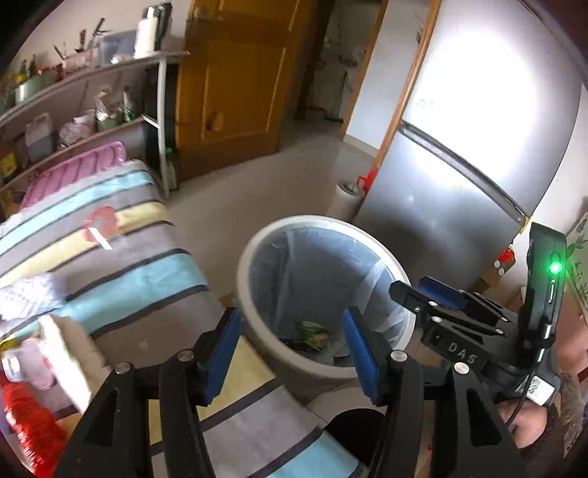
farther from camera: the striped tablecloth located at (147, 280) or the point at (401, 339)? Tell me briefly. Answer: It's the point at (401, 339).
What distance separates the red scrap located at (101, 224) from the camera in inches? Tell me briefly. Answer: Depth: 6.6 in.
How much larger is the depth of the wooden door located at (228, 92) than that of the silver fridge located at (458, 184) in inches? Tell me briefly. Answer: My estimate is 18.9 in.
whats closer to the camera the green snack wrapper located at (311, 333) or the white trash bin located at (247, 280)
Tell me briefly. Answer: The white trash bin, I think.
